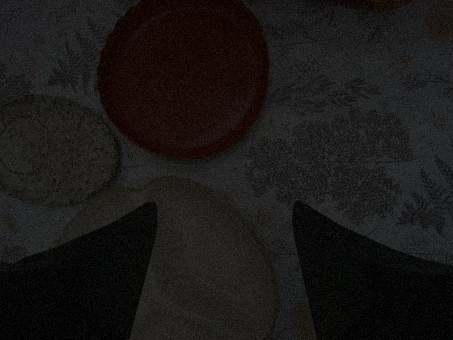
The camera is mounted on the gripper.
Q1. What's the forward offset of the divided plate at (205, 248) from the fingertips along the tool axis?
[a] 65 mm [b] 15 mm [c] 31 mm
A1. [c]

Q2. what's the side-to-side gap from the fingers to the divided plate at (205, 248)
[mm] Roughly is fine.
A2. 18 mm to the left.

